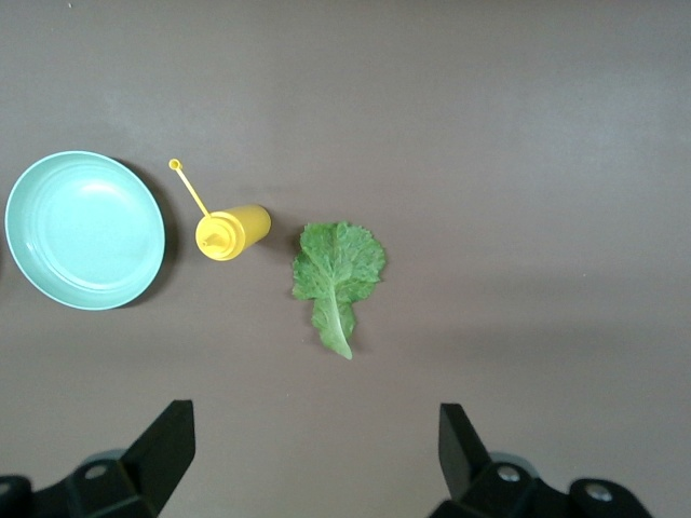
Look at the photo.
depth from camera for the spot at 4,151
Give it in cm. Just the number.
52.3
Find the depth of the spot at 311,371. Give it in cm. Just the number.
57.0
If I'm looking through this camera, how far away is the spot at 230,431? Give it in cm. Just the number.
58.7
How far does the spot at 32,131 sit from the spot at 11,198? Give it in cm. Just the number.
8.8
Under 80 centimetres from the camera, the spot at 32,131? Yes or no?
yes
Work out how far the spot at 239,204 is from the spot at 122,140. Give it in cm. Just the number.
16.4
is the spot at 122,140 closer than 110 centimetres to the camera
Yes or no?
yes
